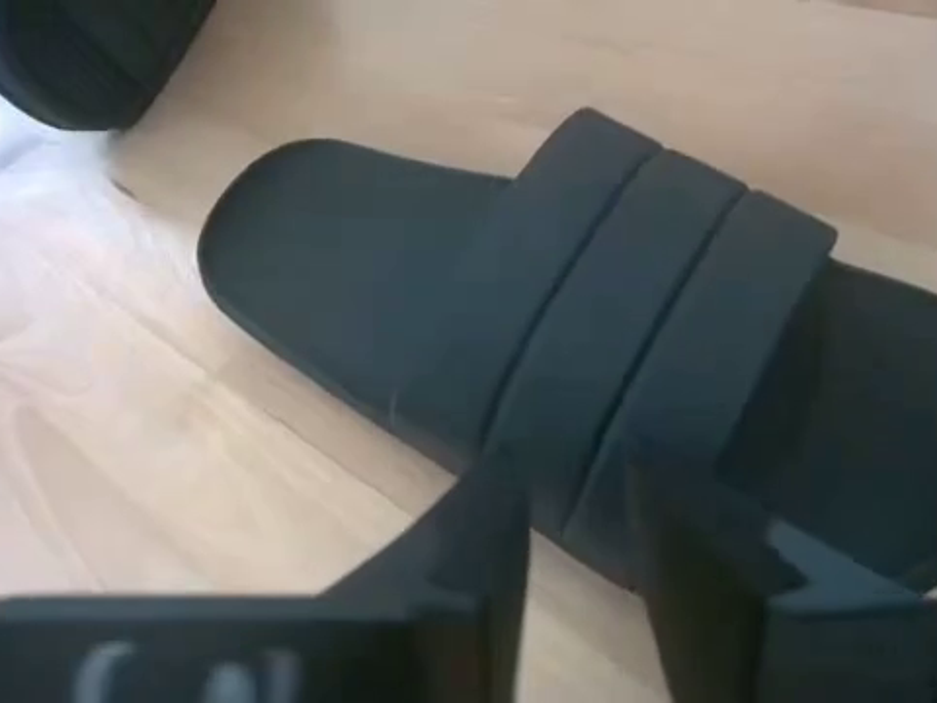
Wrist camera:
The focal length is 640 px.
Which lateral direction decreases the gripper's distance from the strap at pixel (692, 389)?
Answer:
right
what vertical direction in the picture gets the gripper closer to the black rubber slide at pixel (588, 319), down or up?
Answer:
up
Could you work out how the black rubber slide at pixel (588, 319) must move to reach the strap at pixel (692, 389), in terms of the camera's left/right, up/down and forward/back? Answer in cm. Roughly is fine.
Answer:
2 right; 1 down; 1 back
